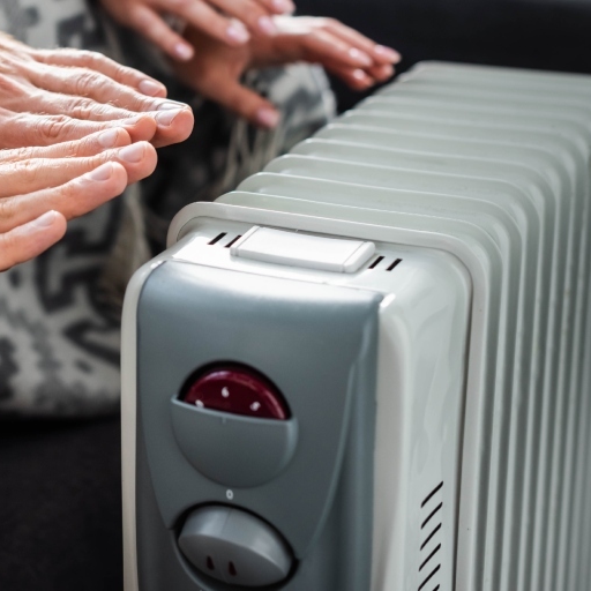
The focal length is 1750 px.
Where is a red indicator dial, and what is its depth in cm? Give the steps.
Position in the image: (236, 393)
Edges: (189, 383), (284, 403)
Apparent size = √((284 − 189)² + (403 − 383)²) = 97 px
True size ≈ 4.2 cm
Depth = focal length × true size ÷ apparent size = 1750 × 4.2 ÷ 97 = 75.8 cm
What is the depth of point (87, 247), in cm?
114.0
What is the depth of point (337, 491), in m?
0.762
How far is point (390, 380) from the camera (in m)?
0.749
